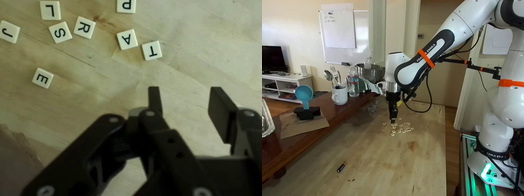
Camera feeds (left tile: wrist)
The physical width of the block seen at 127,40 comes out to 1.9 centimetres.
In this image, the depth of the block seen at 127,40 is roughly 25.6 centimetres.
